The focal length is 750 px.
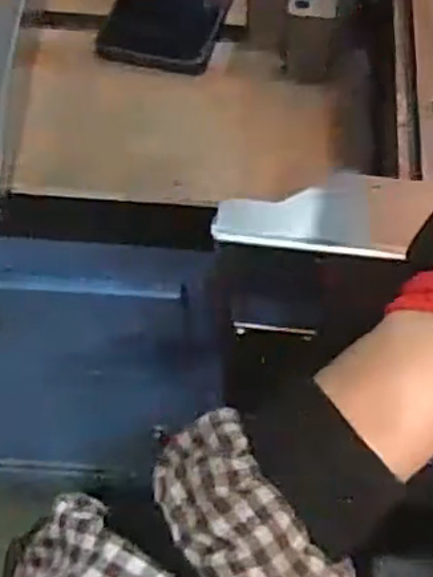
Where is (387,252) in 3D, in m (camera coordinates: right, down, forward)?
(0.078, -0.017, 0.340)

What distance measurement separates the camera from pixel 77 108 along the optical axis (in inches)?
19.79

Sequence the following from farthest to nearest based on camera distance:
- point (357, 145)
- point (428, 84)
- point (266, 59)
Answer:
point (266, 59), point (357, 145), point (428, 84)

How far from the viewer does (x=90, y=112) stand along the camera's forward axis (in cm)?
50.3

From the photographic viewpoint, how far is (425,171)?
36.6cm

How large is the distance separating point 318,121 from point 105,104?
0.146m

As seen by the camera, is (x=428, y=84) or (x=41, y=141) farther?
(x=41, y=141)

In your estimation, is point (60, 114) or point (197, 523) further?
point (60, 114)

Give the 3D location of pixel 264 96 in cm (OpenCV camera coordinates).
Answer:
(3.2, -13.0, 49.2)

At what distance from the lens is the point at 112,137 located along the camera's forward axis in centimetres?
49.7

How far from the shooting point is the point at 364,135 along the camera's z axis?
45.9cm

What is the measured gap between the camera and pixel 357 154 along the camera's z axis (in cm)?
45.5

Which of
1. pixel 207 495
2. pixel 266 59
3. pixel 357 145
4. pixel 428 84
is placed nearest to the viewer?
pixel 207 495

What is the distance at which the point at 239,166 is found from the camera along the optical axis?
46.9 cm

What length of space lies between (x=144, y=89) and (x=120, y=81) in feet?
0.059

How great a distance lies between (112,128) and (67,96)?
0.040 metres

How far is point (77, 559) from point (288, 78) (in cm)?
32.7

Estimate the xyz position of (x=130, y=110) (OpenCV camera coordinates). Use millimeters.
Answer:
(-58, -121, 505)

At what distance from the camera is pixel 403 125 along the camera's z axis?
0.393 m

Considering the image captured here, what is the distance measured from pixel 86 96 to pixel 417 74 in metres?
0.229

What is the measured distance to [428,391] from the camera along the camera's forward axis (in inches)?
11.39

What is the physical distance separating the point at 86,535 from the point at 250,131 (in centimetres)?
28.1

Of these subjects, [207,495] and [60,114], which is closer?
[207,495]
